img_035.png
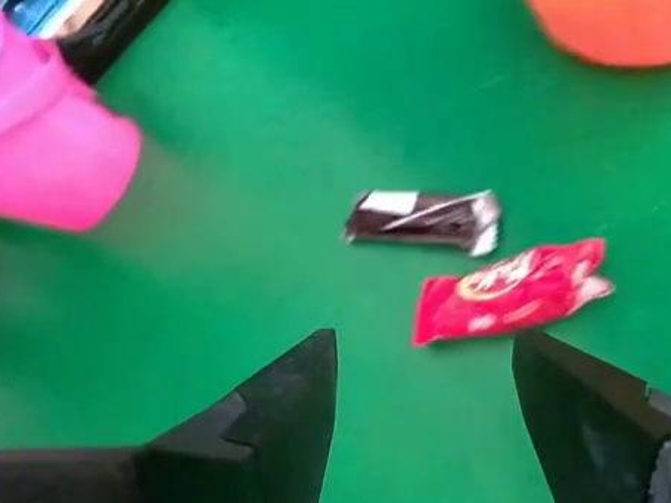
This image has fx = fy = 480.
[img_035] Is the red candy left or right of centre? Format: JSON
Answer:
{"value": "right"}
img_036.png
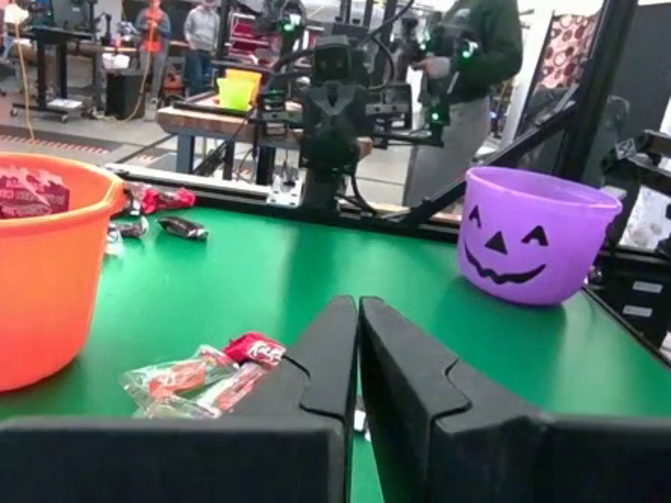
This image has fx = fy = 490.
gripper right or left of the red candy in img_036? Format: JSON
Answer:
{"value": "right"}
